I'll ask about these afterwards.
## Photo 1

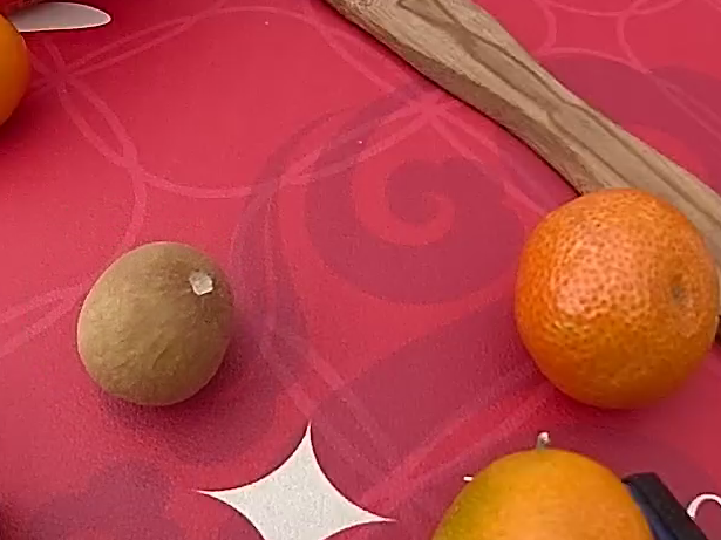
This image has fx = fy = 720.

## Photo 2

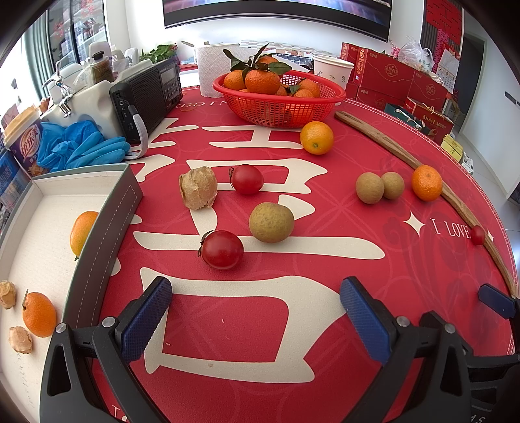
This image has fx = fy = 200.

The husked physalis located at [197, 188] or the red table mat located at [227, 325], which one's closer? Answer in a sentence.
I'd say the red table mat.
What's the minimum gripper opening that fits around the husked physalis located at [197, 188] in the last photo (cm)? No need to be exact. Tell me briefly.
roughly 3 cm
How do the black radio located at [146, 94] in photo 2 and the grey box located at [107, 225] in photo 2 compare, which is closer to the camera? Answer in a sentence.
That's the grey box.
